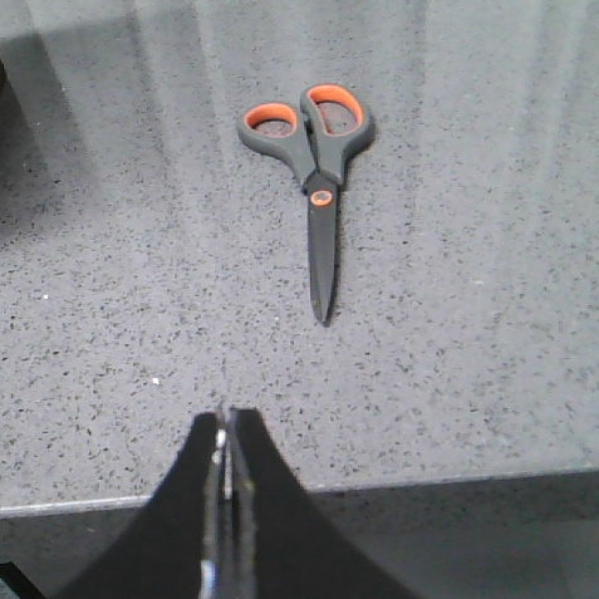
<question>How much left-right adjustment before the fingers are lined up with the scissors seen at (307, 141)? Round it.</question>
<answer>2 inches to the right</answer>
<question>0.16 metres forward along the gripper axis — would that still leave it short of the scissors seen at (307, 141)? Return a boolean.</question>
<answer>True</answer>
